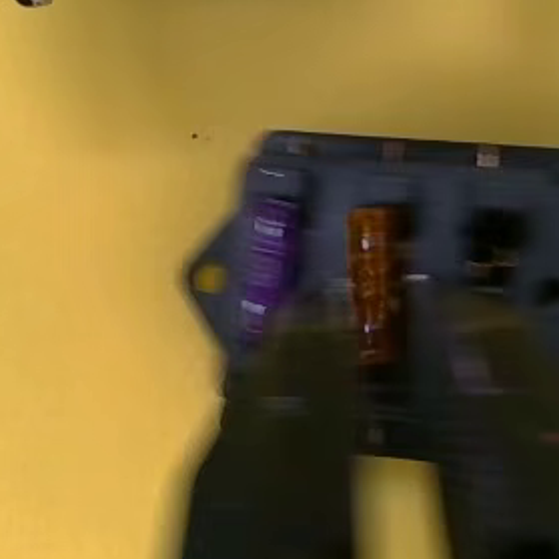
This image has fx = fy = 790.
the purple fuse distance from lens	0.110 m
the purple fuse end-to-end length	0.018 m
